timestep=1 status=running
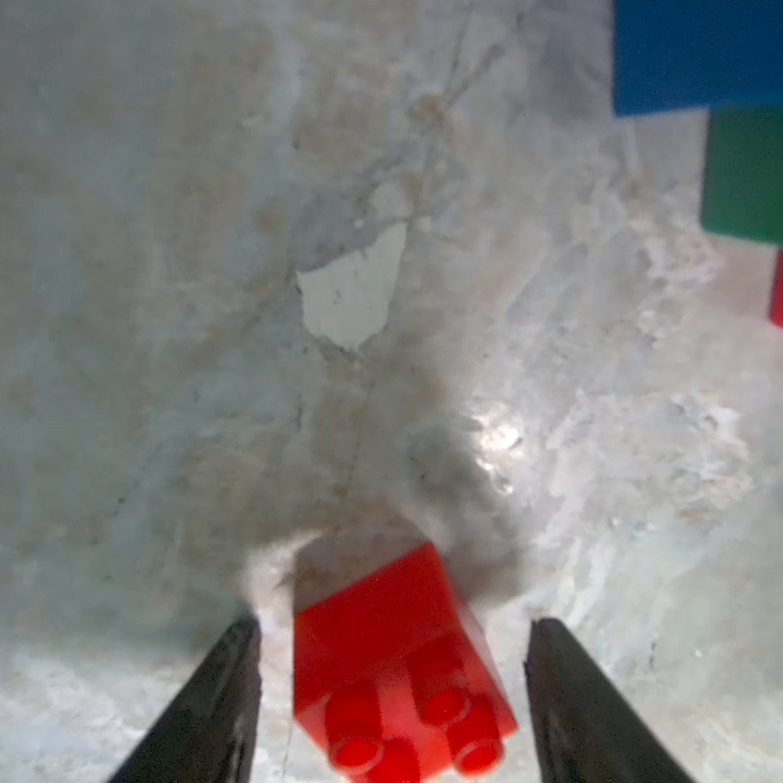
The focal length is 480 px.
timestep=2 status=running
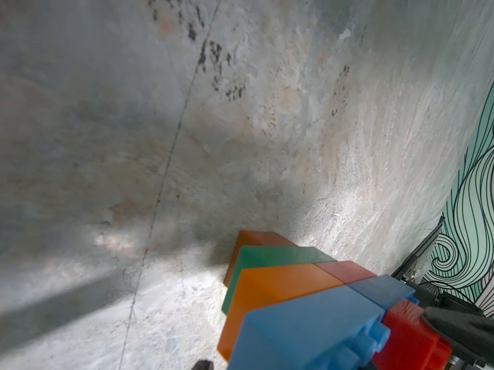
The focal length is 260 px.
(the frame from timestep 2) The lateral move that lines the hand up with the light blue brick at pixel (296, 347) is 4 mm right.
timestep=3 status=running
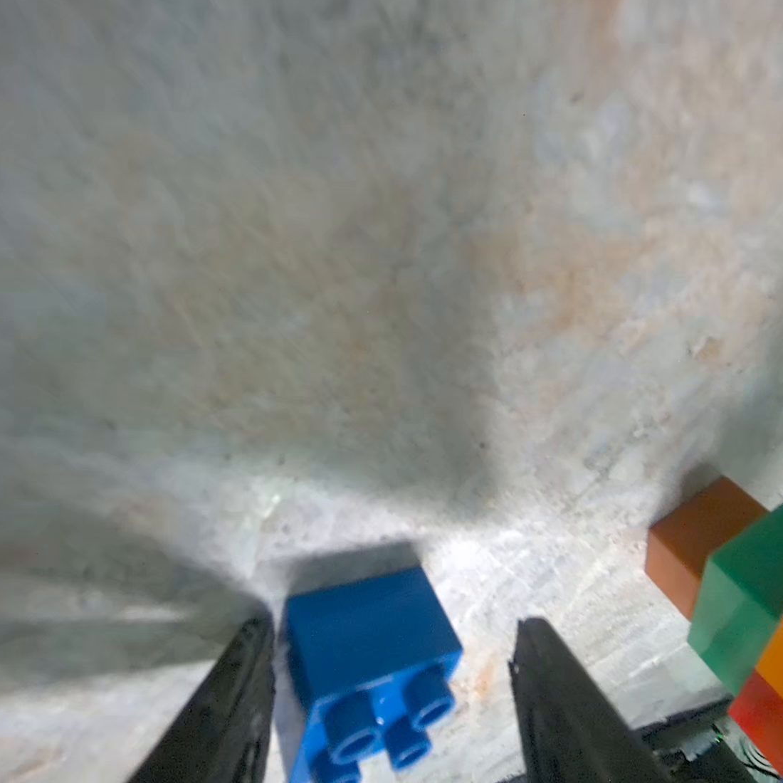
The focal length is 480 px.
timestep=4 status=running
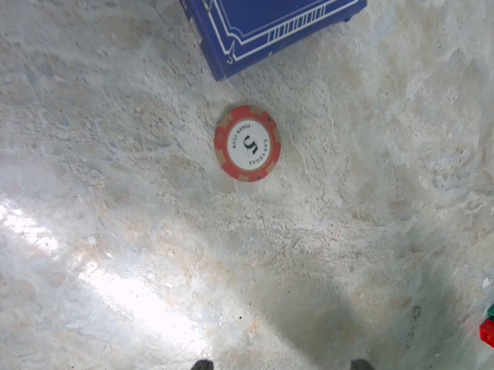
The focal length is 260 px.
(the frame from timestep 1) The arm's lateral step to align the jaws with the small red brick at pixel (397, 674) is 1 mm right.
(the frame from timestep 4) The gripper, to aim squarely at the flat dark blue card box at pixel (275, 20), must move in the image up.
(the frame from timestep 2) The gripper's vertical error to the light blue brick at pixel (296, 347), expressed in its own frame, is 31 mm up.
